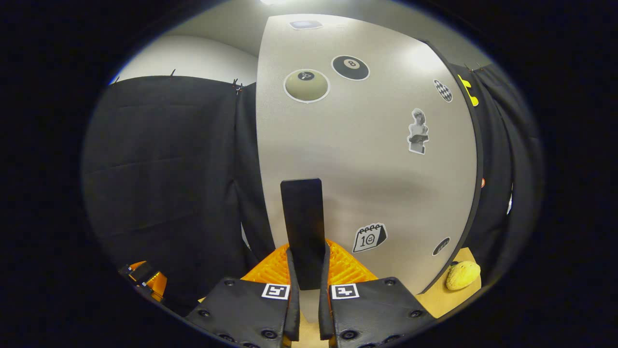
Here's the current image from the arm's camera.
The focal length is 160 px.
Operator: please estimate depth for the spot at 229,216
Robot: 36.3 cm.
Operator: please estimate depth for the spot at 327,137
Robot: 15.1 cm.
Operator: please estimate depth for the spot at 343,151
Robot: 15.4 cm.
